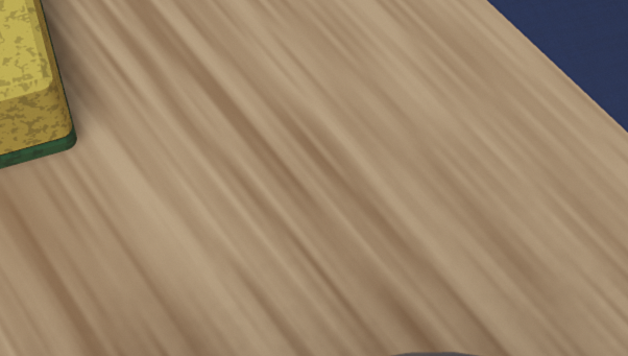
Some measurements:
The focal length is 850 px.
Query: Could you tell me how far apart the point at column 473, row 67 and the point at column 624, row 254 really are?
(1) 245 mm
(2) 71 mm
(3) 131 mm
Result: (2)
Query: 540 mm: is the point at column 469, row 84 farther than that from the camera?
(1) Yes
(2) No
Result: (2)
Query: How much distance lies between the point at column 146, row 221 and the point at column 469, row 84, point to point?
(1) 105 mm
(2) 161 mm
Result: (1)
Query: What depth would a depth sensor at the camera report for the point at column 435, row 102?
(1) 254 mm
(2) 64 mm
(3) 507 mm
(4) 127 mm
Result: (1)
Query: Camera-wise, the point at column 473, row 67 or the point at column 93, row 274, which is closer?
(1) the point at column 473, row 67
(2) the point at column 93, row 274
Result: (2)
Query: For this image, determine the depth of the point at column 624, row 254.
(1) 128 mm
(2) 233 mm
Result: (2)
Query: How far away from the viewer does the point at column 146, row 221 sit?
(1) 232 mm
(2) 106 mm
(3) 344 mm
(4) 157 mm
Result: (1)
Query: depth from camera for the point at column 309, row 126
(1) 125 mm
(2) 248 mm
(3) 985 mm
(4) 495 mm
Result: (2)
